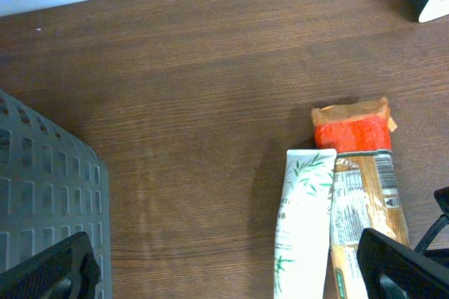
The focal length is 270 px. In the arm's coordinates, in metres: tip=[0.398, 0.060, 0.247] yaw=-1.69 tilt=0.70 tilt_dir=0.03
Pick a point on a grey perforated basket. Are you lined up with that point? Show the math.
Grey perforated basket: pixel (35, 173)
Spot straight below the gripper: (249, 224)
Gap right in the image: about -0.168 m
Gap up in the image: about 0.041 m
Image right, in the arm's axes = (cos(yaw), sin(yaw)) = (cos(-1.69), sin(-1.69)) = (-0.119, -0.993)
Image up, in the arm's axes = (-sin(yaw), cos(yaw)) = (0.993, -0.119)
Move = gap right * image right + gap up * image up = -0.168 * (-0.119, -0.993) + 0.041 * (0.993, -0.119) = (0.061, 0.162) m
Goal = tip + move = (0.398, 0.060) + (0.061, 0.162) = (0.459, 0.222) m
Length of the move = sqrt(0.061^2 + 0.162^2) = 0.173 m
Lined up (within 0.02 m)? 0.173 >= 0.02, so no
